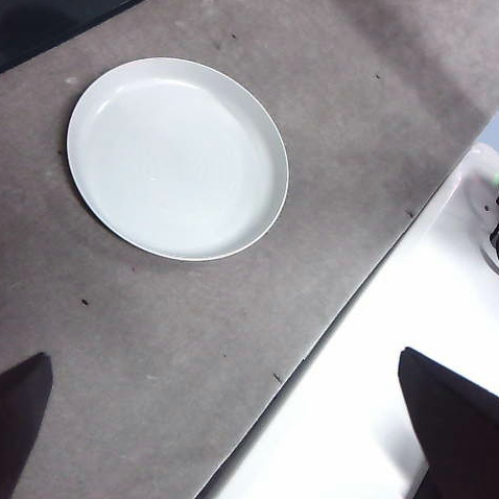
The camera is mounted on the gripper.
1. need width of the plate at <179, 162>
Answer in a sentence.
The plate at <179, 162> has a width of 0.188 meters.
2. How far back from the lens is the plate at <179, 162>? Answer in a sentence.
The depth of the plate at <179, 162> is 0.407 meters.
